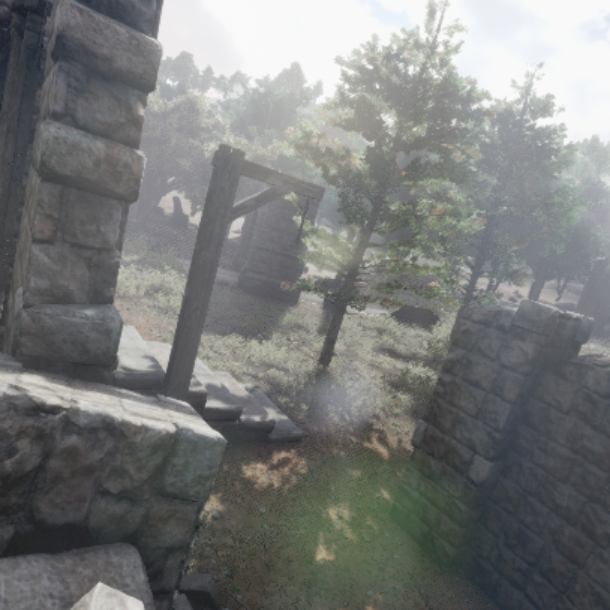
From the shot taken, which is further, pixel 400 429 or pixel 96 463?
pixel 400 429

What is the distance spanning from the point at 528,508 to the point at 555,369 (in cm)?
196

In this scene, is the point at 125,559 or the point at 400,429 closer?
the point at 125,559

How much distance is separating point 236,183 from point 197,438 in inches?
154

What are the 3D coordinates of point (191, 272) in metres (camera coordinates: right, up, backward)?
(-1.48, 0.43, -6.50)

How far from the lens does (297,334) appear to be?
16149 mm

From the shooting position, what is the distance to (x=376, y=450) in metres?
9.93

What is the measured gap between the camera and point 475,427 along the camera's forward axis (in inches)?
266

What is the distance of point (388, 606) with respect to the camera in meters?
6.03

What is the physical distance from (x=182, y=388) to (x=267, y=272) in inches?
584

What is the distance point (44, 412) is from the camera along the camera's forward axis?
2.88 meters

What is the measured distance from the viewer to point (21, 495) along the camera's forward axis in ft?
9.30

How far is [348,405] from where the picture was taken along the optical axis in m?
11.3

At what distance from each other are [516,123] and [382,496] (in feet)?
55.1

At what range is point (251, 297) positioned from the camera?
19815 millimetres

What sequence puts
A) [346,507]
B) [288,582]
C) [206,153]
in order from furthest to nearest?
[206,153] > [346,507] > [288,582]

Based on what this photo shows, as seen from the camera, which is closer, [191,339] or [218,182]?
[218,182]

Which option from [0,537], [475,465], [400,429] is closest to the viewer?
[0,537]

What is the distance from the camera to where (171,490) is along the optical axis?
10.2ft

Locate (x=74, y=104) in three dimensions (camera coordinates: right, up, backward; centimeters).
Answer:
(-186, 163, -408)

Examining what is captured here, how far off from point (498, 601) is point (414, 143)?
35.0 feet

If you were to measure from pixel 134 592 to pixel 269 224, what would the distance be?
61.8 ft

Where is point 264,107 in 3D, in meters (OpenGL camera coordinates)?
(-3.21, 16.46, -40.74)
